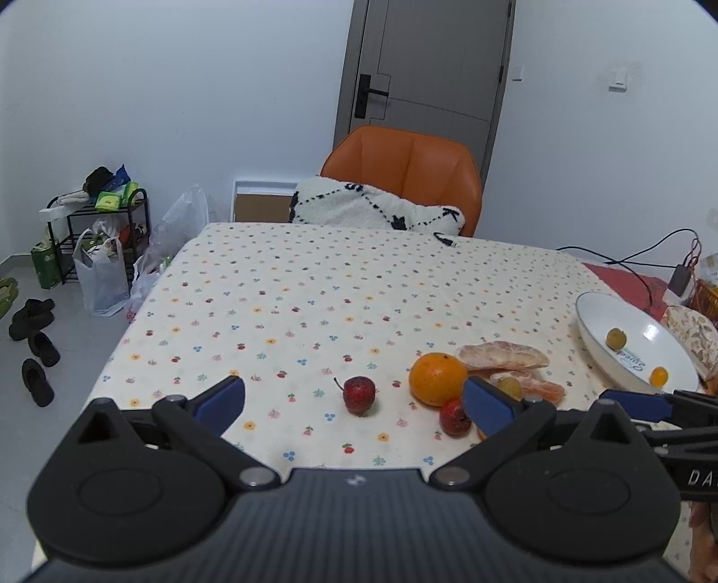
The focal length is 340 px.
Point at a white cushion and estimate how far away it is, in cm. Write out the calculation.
Location: (373, 211)
Endpoints: (292, 198), (462, 212)
Size in pixels = √((462 - 292)² + (212 - 198)²) = 171 px
True size ≈ 48.0 cm
Depth = focal length × true size / size in pixels = 340 × 48.0 / 171 = 95.4 cm
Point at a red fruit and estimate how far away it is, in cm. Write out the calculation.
Location: (359, 395)
Endpoints: (352, 377), (367, 411)
Size in pixels = √((367 - 352)² + (411 - 377)²) = 37 px
True size ≈ 2.6 cm
Depth = focal length × true size / size in pixels = 340 × 2.6 / 37 = 23.9 cm
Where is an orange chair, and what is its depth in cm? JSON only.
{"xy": [404, 180], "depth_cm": 98.7}
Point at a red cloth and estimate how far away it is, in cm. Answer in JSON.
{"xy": [628, 278], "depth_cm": 60.1}
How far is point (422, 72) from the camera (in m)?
1.421
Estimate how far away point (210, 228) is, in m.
0.476
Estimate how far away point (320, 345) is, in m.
0.288
